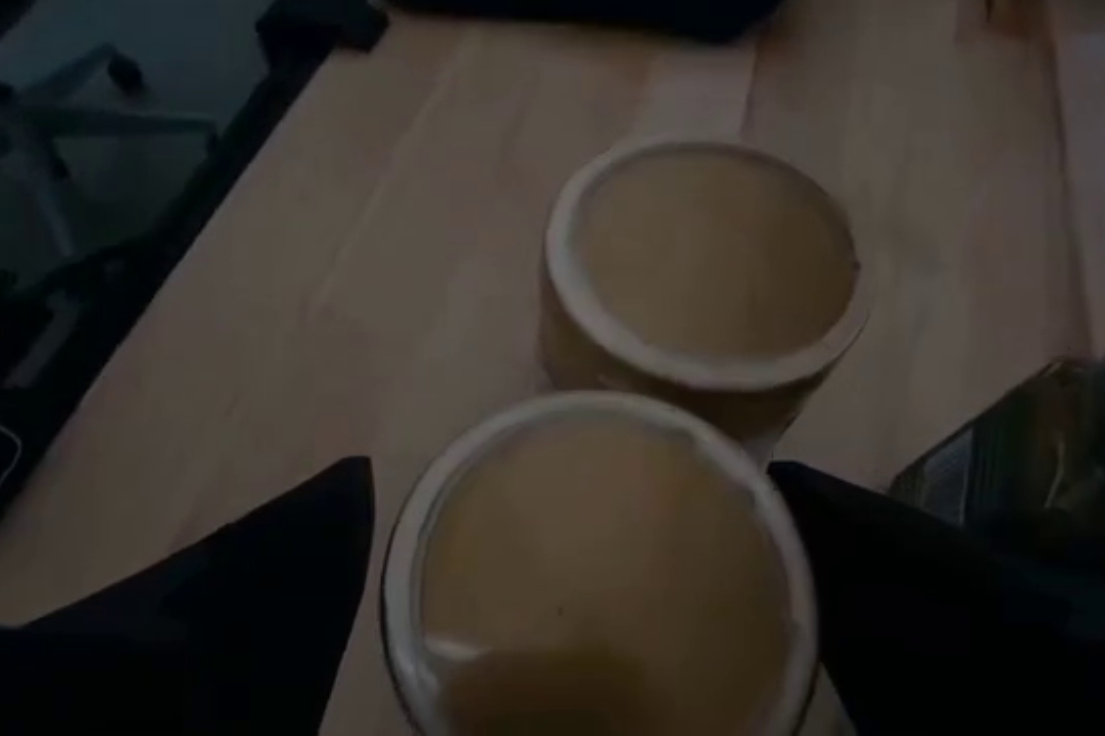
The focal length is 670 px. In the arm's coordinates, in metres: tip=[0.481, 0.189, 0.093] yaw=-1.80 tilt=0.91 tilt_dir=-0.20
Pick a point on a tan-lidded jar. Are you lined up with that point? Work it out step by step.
Tan-lidded jar: pixel (600, 610)
Going straight down, the gripper lands at: (581, 483)
Offset right in the image ≈ 0.001 m
Offset up in the image ≈ -0.023 m
Image right, in the arm's axes = (cos(yaw), sin(yaw)) = (cos(-1.80), sin(-1.80)) = (-0.227, -0.974)
Image up, in the arm's axes = (-sin(yaw), cos(yaw)) = (0.974, -0.227)
Move = offset right * image right + offset up * image up = 0.001 * (-0.227, -0.974) + (-0.023) * (0.974, -0.227) = (-0.023, 0.004) m
New position = tip + move = (0.481, 0.189) + (-0.023, 0.004) = (0.458, 0.193) m
Length of the move = sqrt((-0.023)^2 + 0.004^2) = 0.023 m
Lined up (within 0.02 m)? 0.023 >= 0.02, so no
